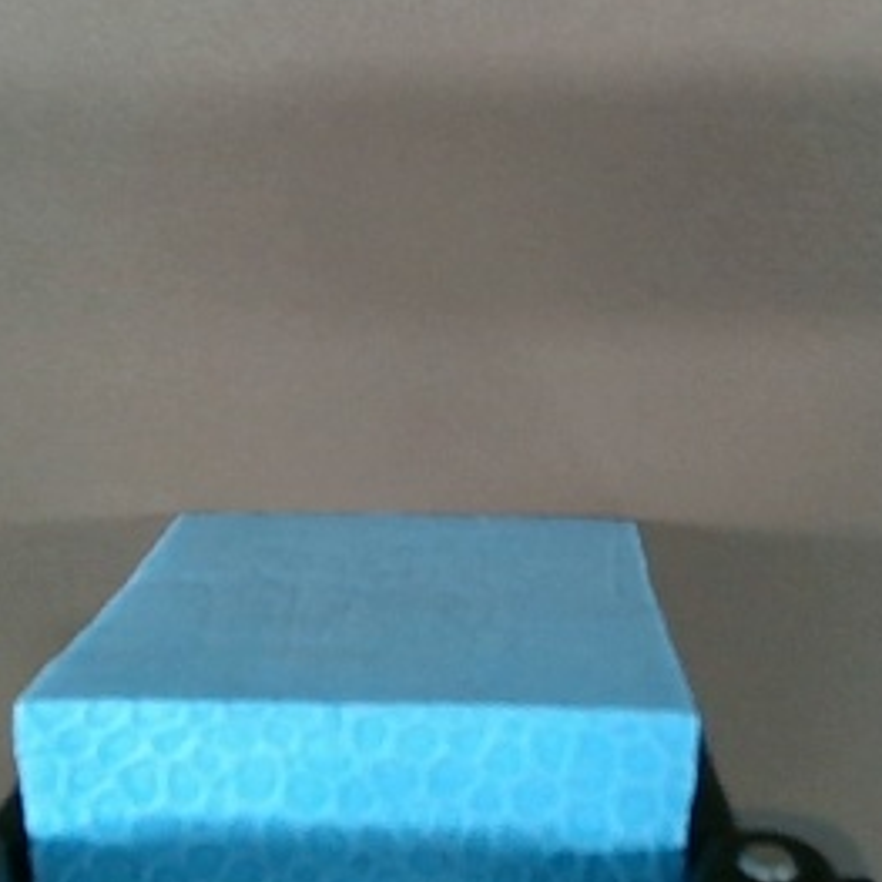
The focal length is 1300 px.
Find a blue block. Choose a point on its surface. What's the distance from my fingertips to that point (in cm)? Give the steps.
Where the fingertips would meet: at (399, 739), depth ≈ 16.4 cm
Blue block: at (360, 773), depth ≈ 11.9 cm
Ahead = object depth − fingertip depth = 11.9 − 16.4 = -4.5 cm
Right of the fingertips ≈ -0.1 cm
Down from the fingertips ≈ -1.3 cm
Straight-line distance = √(ahead² + right² + down²) = √((-4.5)² + (-0.1)² + (-1.3)²) = 4.7 cm
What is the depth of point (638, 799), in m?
0.119
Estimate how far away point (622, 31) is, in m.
0.156
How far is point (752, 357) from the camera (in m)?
0.166
